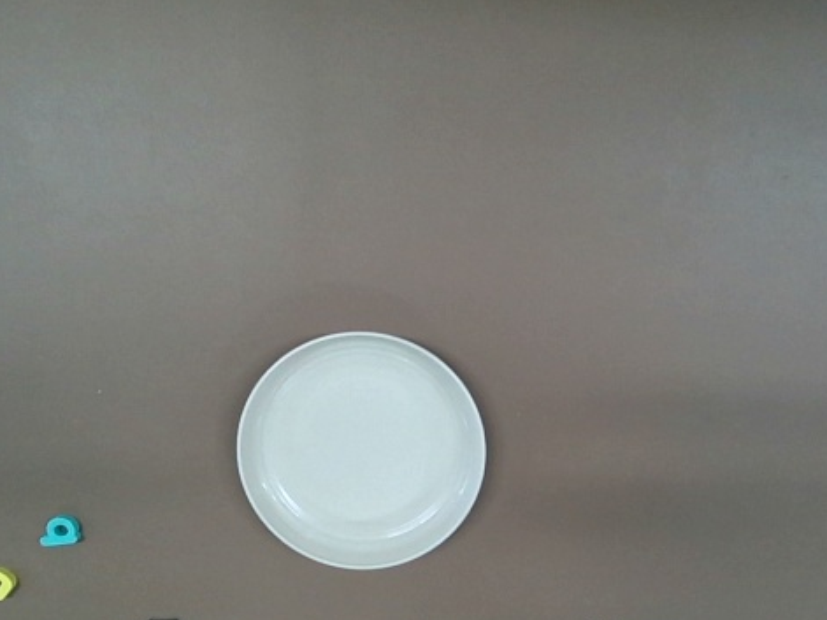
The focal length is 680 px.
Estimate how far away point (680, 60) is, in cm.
50.8
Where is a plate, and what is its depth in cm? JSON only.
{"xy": [360, 432], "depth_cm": 56.1}
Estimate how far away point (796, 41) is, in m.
0.505
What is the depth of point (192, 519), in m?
0.582
